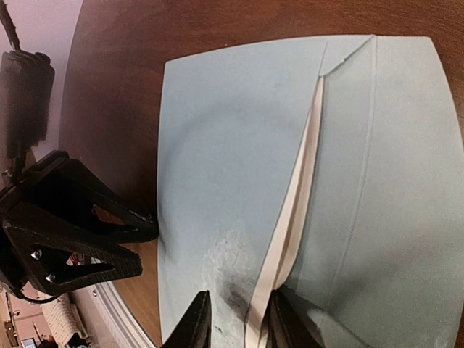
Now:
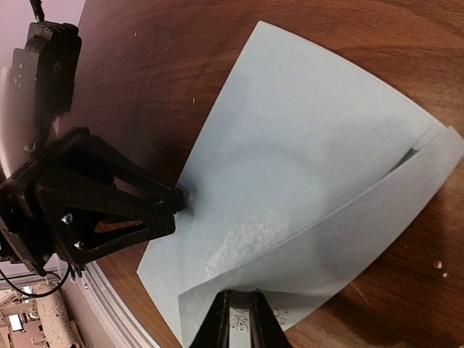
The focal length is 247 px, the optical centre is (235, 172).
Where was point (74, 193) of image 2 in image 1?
moved
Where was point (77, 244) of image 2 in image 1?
moved
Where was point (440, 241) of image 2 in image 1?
on the gripper
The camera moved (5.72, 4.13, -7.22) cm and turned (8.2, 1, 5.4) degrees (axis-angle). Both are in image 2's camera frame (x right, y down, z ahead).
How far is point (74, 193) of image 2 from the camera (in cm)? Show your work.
In image 1: it moved, so can't triangulate
Depth ≈ 10.6 cm
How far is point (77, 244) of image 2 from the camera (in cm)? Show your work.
In image 1: it moved, so can't triangulate
Depth ≈ 12.1 cm
